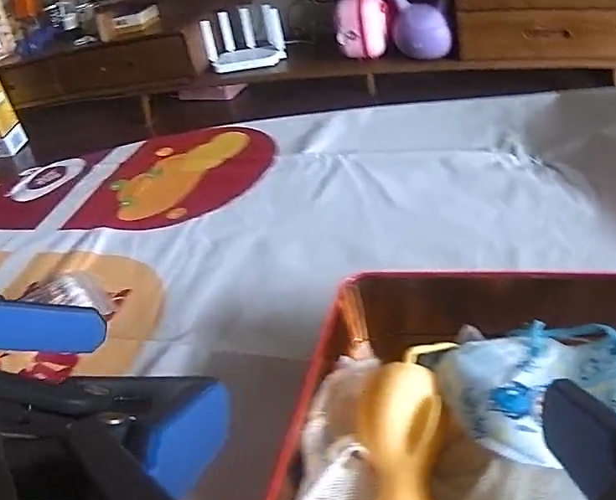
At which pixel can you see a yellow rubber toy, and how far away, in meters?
(409, 451), 0.280 meters

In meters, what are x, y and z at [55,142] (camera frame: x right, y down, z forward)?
(-0.961, -0.396, 2.206)

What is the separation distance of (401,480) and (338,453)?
33 mm

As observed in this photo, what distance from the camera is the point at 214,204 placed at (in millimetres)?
615

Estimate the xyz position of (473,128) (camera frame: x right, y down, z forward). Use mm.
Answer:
(173, -129, 638)

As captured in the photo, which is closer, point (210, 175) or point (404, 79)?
point (210, 175)

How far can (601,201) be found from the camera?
0.48 m

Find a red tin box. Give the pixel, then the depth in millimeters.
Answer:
(309, 384), 312 millimeters

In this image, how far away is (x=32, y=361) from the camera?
47.3 centimetres

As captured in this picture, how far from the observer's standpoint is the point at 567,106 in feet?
1.98

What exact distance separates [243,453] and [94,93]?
202.4cm

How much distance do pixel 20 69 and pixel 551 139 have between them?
2161 millimetres

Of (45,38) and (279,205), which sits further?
(45,38)

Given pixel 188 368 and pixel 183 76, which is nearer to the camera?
pixel 188 368

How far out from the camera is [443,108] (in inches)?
27.22

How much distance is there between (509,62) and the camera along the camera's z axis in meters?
1.62

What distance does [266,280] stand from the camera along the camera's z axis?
0.50 meters

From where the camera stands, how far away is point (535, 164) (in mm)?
553

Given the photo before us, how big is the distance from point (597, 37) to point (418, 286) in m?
1.47
